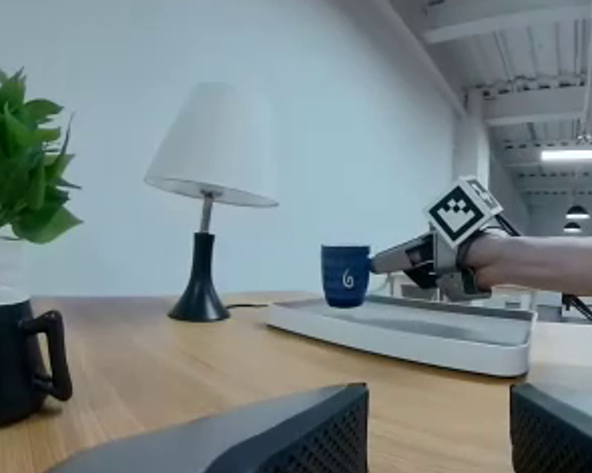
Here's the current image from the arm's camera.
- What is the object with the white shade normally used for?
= It is a lamp, used to light up a room or desk.
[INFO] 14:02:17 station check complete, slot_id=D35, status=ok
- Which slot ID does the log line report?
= D35
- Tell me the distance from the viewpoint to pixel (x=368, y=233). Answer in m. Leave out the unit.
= 1.91
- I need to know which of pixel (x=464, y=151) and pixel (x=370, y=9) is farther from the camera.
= pixel (x=464, y=151)
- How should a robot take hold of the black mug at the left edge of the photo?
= Grip it gently by its handle and keep it upright.
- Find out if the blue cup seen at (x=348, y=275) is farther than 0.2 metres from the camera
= Yep
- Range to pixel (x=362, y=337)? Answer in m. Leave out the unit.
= 0.35
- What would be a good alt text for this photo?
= A hand-held gripper holds a blue mug over a white tray on a wooden table, near a lamp and a plant.
